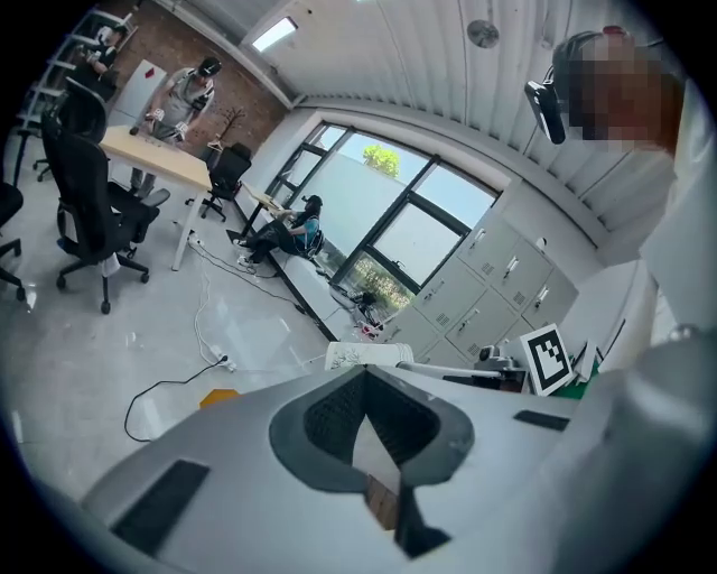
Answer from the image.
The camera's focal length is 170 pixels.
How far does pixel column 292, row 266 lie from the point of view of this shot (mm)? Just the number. 2135
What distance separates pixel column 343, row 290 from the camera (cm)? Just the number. 195.9
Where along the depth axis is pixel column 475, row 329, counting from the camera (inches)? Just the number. 37.8
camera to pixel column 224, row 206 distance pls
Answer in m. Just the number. 2.528
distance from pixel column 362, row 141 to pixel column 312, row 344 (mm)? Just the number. 3065
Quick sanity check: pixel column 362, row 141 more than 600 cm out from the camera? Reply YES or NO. NO
